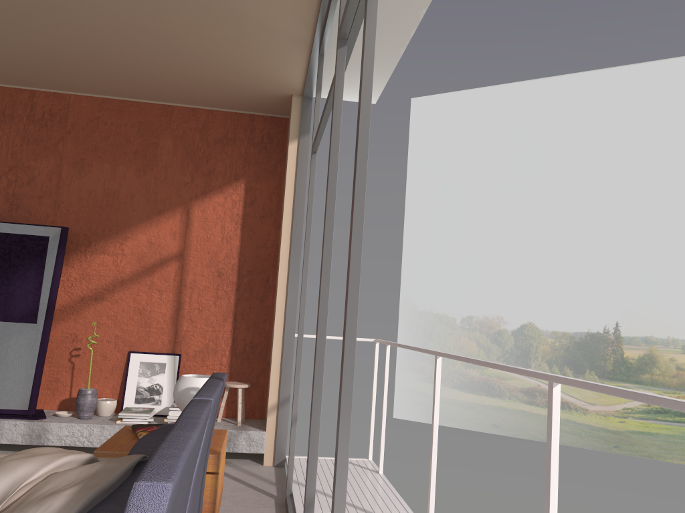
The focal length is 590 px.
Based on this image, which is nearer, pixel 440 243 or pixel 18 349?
pixel 18 349

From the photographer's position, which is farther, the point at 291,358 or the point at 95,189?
the point at 95,189

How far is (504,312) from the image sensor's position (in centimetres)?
2095

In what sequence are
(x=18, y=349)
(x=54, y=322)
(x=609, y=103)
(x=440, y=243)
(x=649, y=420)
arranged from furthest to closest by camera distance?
(x=440, y=243) > (x=609, y=103) > (x=649, y=420) > (x=54, y=322) > (x=18, y=349)

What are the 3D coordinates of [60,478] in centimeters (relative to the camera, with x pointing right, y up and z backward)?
(-72, -57, -151)

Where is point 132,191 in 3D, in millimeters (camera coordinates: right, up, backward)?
(-1947, 603, -5489)

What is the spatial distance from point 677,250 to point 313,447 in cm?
1926

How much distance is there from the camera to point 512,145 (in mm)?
21585

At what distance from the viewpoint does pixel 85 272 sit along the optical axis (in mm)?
5360

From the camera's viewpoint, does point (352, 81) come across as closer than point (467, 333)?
Yes

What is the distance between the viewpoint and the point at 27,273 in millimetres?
4898

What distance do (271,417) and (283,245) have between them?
4.72 ft

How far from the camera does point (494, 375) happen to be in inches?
821

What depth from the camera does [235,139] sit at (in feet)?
18.6

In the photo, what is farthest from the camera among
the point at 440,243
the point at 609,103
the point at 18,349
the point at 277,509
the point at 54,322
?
the point at 440,243

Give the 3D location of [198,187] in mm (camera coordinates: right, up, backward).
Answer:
(-1355, 651, -5574)

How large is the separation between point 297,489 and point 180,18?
3256 millimetres

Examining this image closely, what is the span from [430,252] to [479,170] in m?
3.56

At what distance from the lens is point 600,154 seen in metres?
19.9

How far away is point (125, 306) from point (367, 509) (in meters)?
2.95

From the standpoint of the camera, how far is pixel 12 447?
488 centimetres

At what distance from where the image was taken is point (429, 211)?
22968 millimetres

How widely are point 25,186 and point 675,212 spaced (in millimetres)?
18721
